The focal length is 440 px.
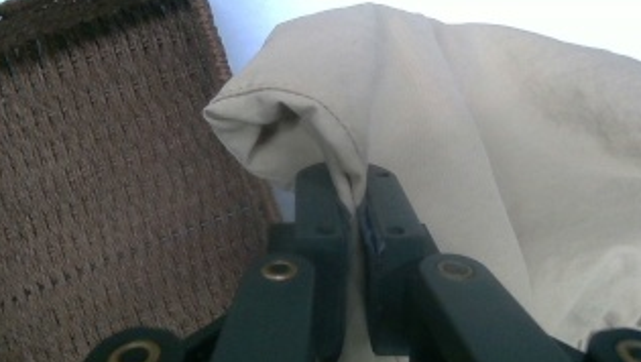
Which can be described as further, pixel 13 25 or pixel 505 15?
pixel 505 15

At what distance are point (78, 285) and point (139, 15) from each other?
0.224 metres

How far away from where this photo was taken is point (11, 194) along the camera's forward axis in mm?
338

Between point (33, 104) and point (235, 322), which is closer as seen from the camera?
point (235, 322)

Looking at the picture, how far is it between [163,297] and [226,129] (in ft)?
0.934

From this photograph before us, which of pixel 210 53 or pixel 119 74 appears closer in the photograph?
pixel 210 53

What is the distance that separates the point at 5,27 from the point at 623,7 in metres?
0.514

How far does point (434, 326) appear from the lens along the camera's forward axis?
0.218 feet

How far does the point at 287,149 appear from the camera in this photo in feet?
0.417

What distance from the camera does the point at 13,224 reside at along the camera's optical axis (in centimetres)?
34.0

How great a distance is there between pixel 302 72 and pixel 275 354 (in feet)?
0.244

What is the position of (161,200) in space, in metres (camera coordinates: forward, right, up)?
(0.355, -0.130, -0.016)

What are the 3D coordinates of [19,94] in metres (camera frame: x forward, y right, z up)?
(0.335, -0.238, 0.068)

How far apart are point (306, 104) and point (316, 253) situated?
34 millimetres

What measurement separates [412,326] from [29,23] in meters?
0.350

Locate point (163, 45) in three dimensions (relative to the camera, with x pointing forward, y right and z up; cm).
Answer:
(34.8, -12.7, 10.9)

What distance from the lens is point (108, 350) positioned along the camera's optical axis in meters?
0.058

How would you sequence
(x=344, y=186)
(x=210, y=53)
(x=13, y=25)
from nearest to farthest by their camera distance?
1. (x=344, y=186)
2. (x=210, y=53)
3. (x=13, y=25)

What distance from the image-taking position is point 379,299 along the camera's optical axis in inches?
3.24

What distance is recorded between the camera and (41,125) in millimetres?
338

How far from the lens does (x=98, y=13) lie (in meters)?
0.329

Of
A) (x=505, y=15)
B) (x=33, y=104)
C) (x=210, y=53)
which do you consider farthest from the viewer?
(x=505, y=15)

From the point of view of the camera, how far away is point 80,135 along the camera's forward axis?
0.343m
